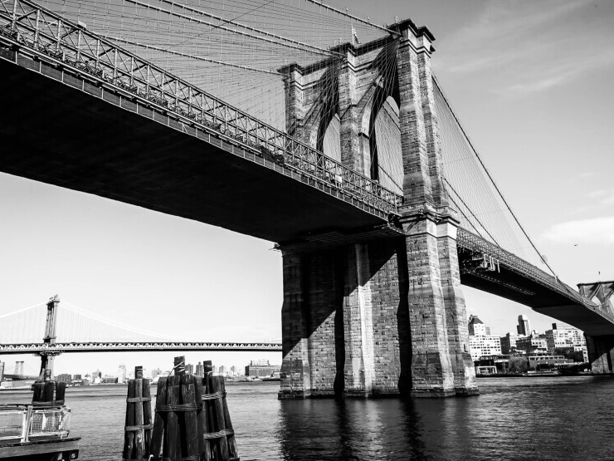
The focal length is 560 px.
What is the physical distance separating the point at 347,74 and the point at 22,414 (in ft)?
130

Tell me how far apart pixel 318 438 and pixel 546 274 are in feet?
208

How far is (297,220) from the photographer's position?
3968 centimetres

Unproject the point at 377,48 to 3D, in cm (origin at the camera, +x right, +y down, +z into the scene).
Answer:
(597, -1547, 4703)

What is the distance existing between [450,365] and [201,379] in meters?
30.7

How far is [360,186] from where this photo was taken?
39981mm

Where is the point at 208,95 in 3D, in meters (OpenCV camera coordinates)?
(-4.87, -6.67, 27.36)

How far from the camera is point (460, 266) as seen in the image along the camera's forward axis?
5222 centimetres

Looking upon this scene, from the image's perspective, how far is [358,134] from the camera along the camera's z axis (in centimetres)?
4587

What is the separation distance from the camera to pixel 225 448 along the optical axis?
1170cm

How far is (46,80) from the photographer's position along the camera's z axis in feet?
67.7

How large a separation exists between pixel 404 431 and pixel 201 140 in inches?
615

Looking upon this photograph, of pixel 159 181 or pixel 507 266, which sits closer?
pixel 159 181

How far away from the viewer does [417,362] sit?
38.2m

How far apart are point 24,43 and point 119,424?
24683 mm

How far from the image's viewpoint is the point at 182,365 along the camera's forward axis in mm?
13142

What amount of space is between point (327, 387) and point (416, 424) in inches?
760

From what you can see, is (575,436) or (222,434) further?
(575,436)

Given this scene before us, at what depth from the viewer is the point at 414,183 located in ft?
135

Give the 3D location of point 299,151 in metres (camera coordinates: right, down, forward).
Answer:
(-0.60, -6.07, 42.67)

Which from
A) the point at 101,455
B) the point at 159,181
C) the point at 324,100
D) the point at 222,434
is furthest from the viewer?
the point at 324,100

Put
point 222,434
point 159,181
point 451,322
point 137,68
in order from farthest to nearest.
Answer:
point 451,322, point 159,181, point 137,68, point 222,434

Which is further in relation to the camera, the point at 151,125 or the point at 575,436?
the point at 151,125
